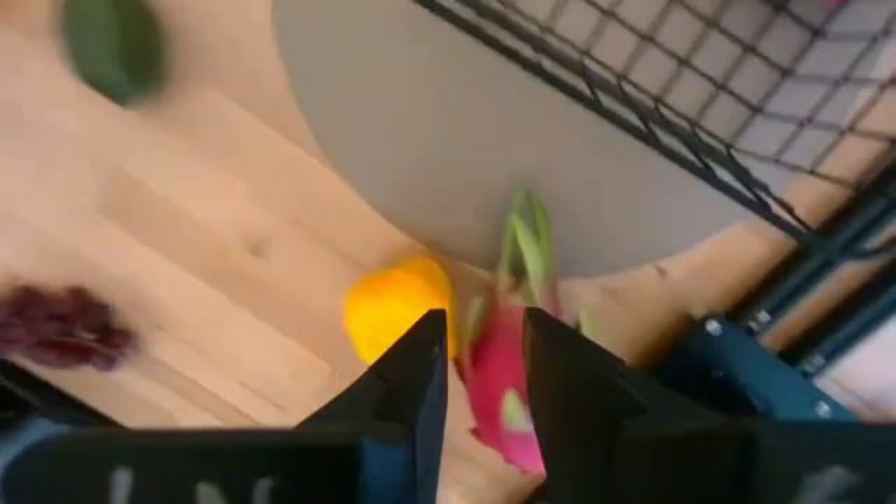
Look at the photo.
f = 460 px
**Would the pink dragon fruit at <490, 359> be close enough for the gripper if its fingertips can move just 9.9 inches?
A. Yes
B. No**
A

**What 3D move in camera directions (left/right, up/down, forward/back) takes the yellow pepper at <402, 291> to the position of the pink dragon fruit at <490, 359>?
A. left: 1.8 inches; up: 1.4 inches; back: 0.2 inches
B. right: 1.8 inches; down: 1.4 inches; back: 0.2 inches
C. left: 1.8 inches; down: 1.4 inches; back: 0.2 inches
D. right: 1.8 inches; up: 1.4 inches; back: 0.2 inches**
B

